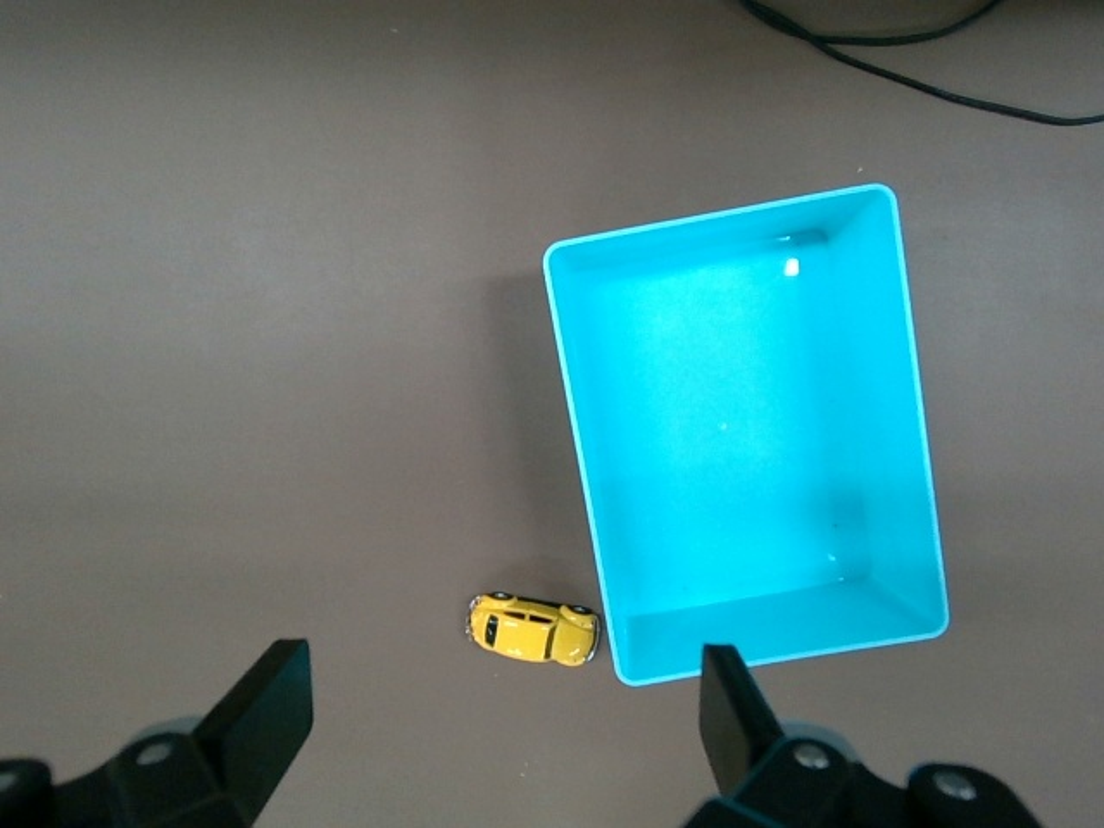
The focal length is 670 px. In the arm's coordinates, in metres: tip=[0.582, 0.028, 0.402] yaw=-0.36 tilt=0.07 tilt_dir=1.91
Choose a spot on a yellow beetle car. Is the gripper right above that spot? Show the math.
Yellow beetle car: at (508, 625)
Going straight down, the gripper lands at: (559, 455)
Gap right in the image: about -0.044 m
Gap up in the image: about -0.137 m
Image right, in the arm's axes = (cos(yaw), sin(yaw)) = (cos(-0.36), sin(-0.36)) = (0.936, -0.352)
Image up, in the arm's axes = (-sin(yaw), cos(yaw)) = (0.352, 0.936)
Move = gap right * image right + gap up * image up = -0.044 * (0.936, -0.352) + (-0.137) * (0.352, 0.936) = (-0.089, -0.113) m
New position = tip + move = (0.582, 0.028) + (-0.089, -0.113) = (0.493, -0.085) m
Length of the move = sqrt((-0.089)^2 + (-0.113)^2) = 0.144 m
Lined up (within 0.02 m)? 0.144 >= 0.02, so no
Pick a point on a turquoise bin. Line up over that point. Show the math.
Turquoise bin: at (737, 345)
Going straight down, the gripper lands at: (559, 455)
Gap right in the image: about 0.149 m
Gap up in the image: about 0.090 m
Image right, in the arm's axes = (cos(yaw), sin(yaw)) = (cos(-0.36), sin(-0.36)) = (0.936, -0.352)
Image up, in the arm's axes = (-sin(yaw), cos(yaw)) = (0.352, 0.936)
Move = gap right * image right + gap up * image up = 0.149 * (0.936, -0.352) + 0.090 * (0.352, 0.936) = (0.171, 0.032) m
New position = tip + move = (0.582, 0.028) + (0.171, 0.032) = (0.753, 0.060) m
Length of the move = sqrt(0.171^2 + 0.032^2) = 0.174 m
Already lined up (within 0.02 m)? 0.174 >= 0.02, so no
